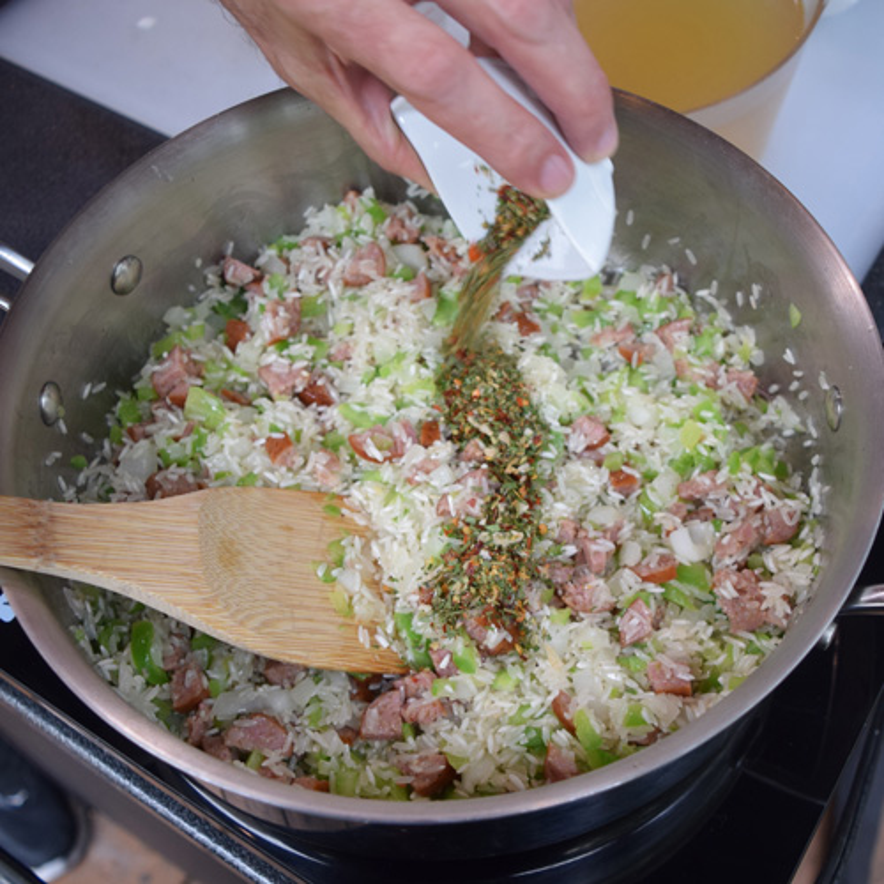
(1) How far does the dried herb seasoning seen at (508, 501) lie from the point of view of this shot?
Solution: ~501 millimeters
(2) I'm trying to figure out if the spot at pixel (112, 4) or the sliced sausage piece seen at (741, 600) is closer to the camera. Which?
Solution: The sliced sausage piece seen at (741, 600)
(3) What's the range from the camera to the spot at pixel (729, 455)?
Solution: ~521 millimeters
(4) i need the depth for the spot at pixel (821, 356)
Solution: ~490 millimeters
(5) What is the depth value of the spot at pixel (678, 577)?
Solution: ~497 millimeters
